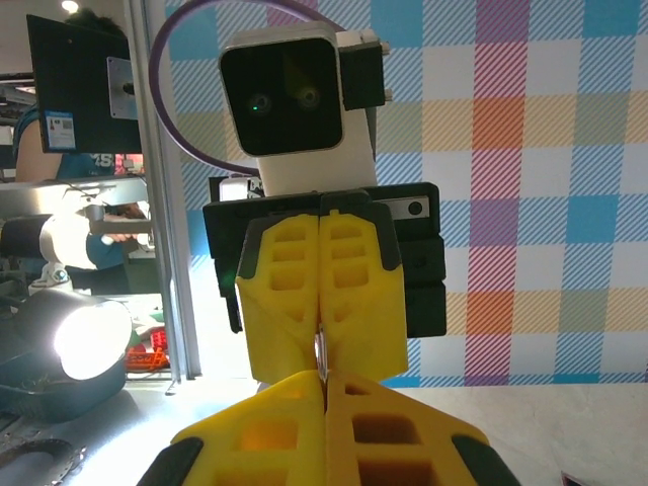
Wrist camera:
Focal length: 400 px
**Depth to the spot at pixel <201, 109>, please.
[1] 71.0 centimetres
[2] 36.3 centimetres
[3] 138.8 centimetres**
[1]

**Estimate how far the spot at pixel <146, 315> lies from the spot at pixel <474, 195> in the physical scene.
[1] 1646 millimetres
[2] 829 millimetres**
[2]

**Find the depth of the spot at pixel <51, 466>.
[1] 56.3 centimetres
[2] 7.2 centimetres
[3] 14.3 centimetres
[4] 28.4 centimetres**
[1]

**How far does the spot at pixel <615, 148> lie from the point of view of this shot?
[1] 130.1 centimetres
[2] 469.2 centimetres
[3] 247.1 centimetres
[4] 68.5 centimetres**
[4]

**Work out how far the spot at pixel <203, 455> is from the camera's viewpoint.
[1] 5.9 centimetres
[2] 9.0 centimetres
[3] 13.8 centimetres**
[1]

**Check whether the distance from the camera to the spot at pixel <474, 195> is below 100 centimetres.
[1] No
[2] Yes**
[2]

